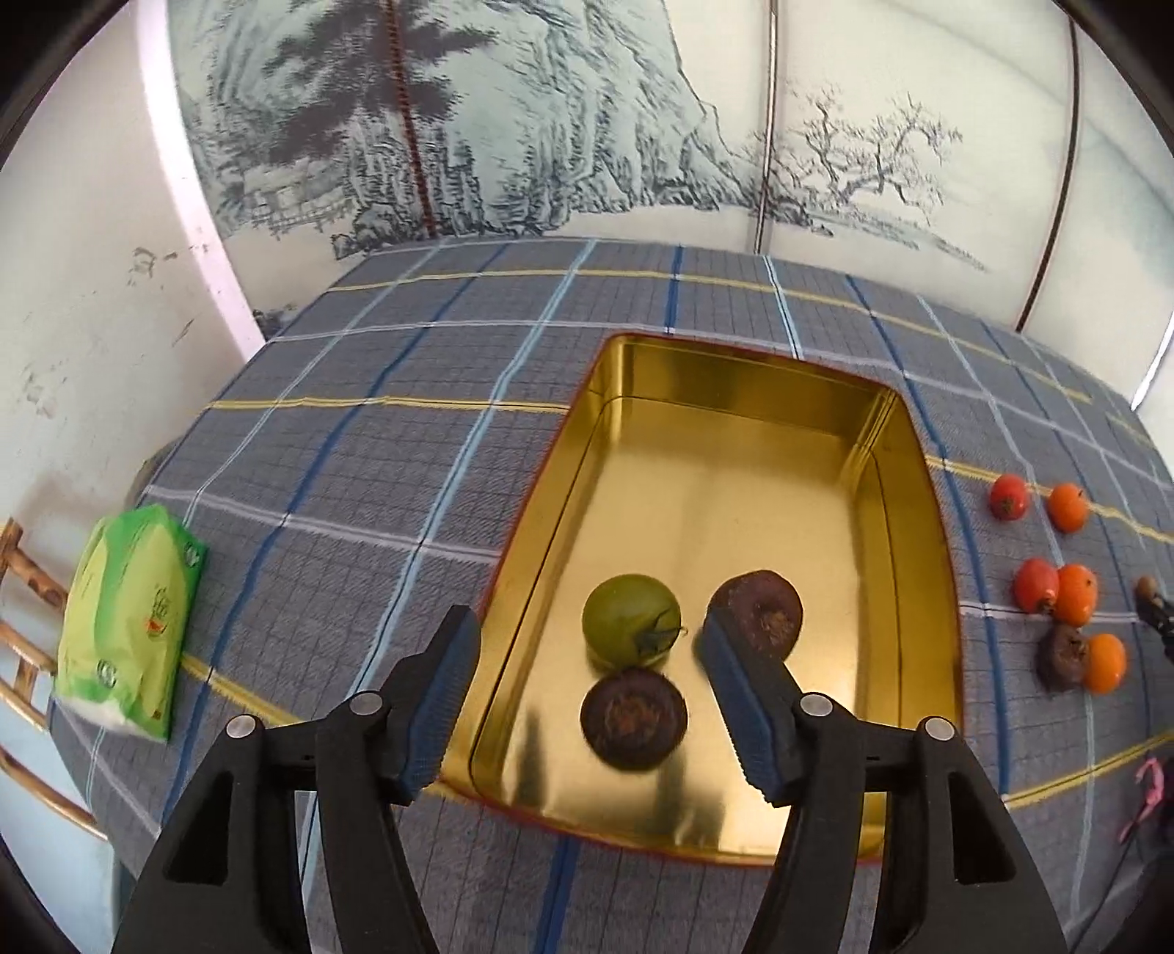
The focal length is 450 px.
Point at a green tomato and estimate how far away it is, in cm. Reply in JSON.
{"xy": [632, 621], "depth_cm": 15.6}
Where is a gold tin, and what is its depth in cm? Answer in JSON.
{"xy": [910, 514], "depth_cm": 18.5}
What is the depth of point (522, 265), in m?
0.438
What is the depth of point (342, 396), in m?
0.307
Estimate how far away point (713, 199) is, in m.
0.509
